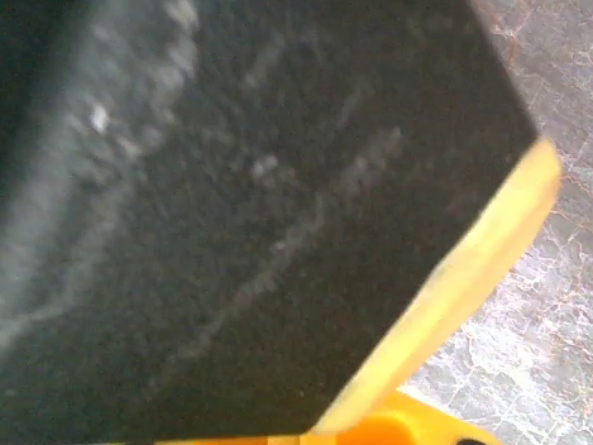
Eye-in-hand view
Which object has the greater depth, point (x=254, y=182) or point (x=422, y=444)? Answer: point (x=422, y=444)
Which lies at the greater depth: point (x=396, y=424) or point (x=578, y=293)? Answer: point (x=578, y=293)
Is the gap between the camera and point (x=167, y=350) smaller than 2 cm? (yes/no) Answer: no
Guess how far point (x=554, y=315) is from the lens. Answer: around 19.7 cm
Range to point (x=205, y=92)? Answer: around 3.7 cm
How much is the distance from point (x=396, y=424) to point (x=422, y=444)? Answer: around 0.7 cm
